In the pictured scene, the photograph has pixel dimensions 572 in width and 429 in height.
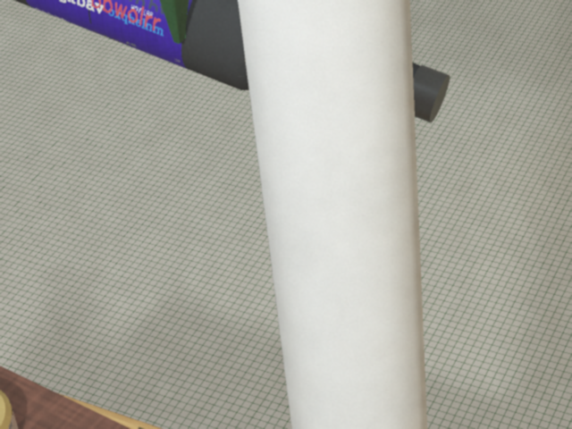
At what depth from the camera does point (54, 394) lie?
108.6cm

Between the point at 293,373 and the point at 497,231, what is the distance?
6.499ft

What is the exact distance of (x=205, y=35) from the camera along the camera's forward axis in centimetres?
78.8

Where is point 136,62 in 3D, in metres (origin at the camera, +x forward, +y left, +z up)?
(3.059, 0.339, 0.345)

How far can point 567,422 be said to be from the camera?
2.133m

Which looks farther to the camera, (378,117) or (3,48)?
(3,48)

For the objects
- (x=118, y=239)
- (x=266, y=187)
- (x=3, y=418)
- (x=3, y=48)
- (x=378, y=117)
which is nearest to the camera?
(x=378, y=117)

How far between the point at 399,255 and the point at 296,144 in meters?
0.068

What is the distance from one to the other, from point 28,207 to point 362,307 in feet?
7.276

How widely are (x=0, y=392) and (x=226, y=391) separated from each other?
47.84 inches

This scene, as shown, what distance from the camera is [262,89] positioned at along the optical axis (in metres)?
0.478

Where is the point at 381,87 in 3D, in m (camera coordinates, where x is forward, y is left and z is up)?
(0.471, -0.033, 0.044)

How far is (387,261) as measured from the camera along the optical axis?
51.5cm

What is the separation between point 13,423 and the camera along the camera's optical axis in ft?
3.393

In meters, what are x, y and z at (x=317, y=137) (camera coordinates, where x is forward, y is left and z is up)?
(0.477, -0.011, 0.027)

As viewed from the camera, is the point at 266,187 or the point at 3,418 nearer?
the point at 266,187

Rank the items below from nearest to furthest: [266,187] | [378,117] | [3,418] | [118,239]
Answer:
[378,117] < [266,187] < [3,418] < [118,239]

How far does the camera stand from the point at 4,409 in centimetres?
102.9

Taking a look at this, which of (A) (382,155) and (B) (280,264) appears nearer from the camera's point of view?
(A) (382,155)

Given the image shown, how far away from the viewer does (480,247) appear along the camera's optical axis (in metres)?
2.474

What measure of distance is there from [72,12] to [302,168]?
37.7cm

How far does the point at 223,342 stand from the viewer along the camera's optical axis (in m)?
2.334

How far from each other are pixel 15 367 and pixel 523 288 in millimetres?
897
